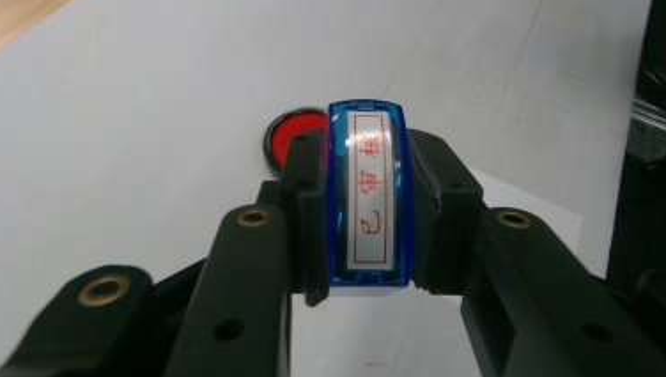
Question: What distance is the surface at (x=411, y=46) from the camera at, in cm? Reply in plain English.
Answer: 35.9 centimeters.

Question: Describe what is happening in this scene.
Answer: A black two-fingered gripper is holding a blue, translucent stamp with red Chinese characters on its label. Below it is a pale surface with a round red ink pad in a black case and a white sheet with a small red mark.

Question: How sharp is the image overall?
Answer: It is a little soft and grainy, but the main object is clear enough to make out.

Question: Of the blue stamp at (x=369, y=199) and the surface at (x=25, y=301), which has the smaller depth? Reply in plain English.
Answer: The blue stamp at (x=369, y=199) is nearer.

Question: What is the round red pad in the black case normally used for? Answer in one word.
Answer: Inking

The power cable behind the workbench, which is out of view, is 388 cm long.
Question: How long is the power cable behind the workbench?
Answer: 388 cm

